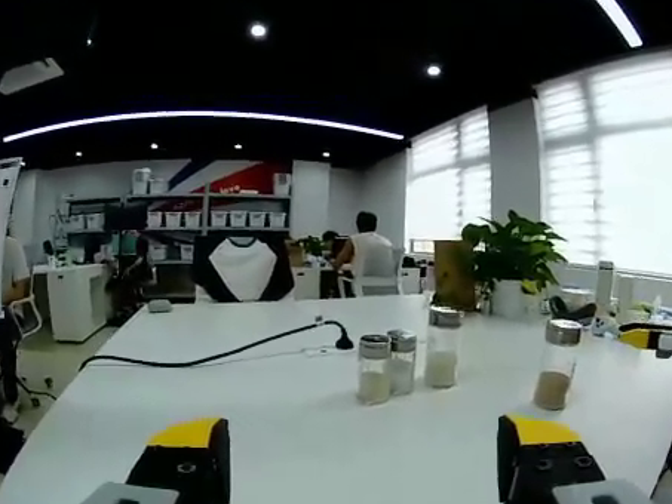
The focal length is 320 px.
Q1. the depth at point x=479, y=189?
1) 22.65m 2) 6.07m 3) 11.72m 4) 3.14m
A1. 4) 3.14m

Q2. Find the depth of point x=291, y=288.
1) 2.22m 2) 0.88m 3) 1.40m 4) 3.52m
A2. 3) 1.40m

Q3. How far does the camera sit from point x=377, y=405?
1) 0.24m 2) 0.38m
A3. 2) 0.38m

Q4. Work out how far point x=605, y=371 is from the camera's viewpoint.
1) 0.40m 2) 0.74m
A4. 1) 0.40m

Q5. How far does point x=150, y=223 lie from the point of view of this shot?
1) 4.48m 2) 2.13m
A5. 1) 4.48m

Q6. How far away does point x=367, y=452 sit from the point where this was shot?
1) 0.19m 2) 0.27m
A6. 2) 0.27m

Q7. Work out how far point x=135, y=251 is from the camera's viewpoint.
1) 3.27m 2) 9.34m 3) 5.52m 4) 15.78m
A7. 1) 3.27m

